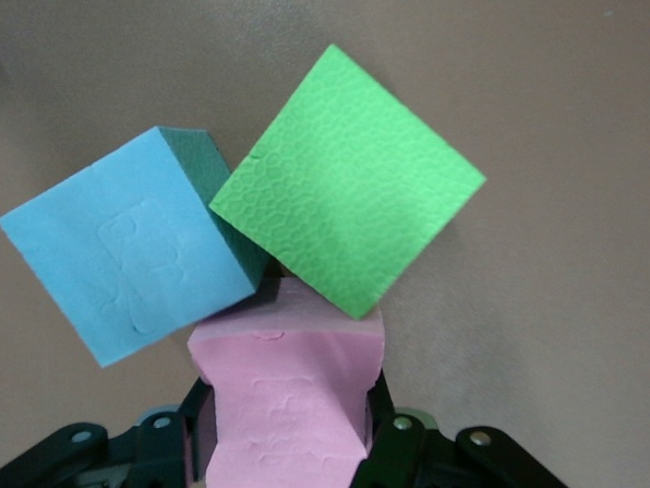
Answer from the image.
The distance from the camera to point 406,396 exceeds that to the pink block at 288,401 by 7.7 cm.
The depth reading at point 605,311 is 20.3 cm.
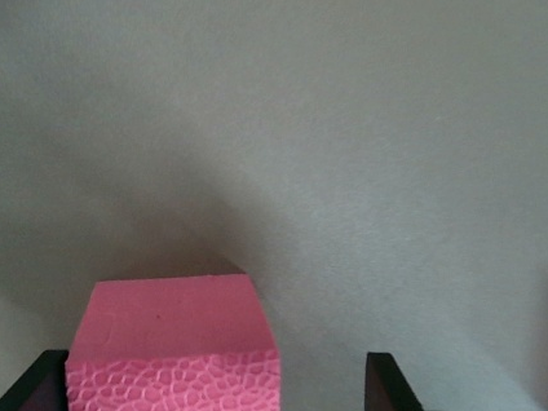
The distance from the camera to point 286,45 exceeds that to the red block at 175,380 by 5.0 cm.
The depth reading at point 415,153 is 20.5 cm.
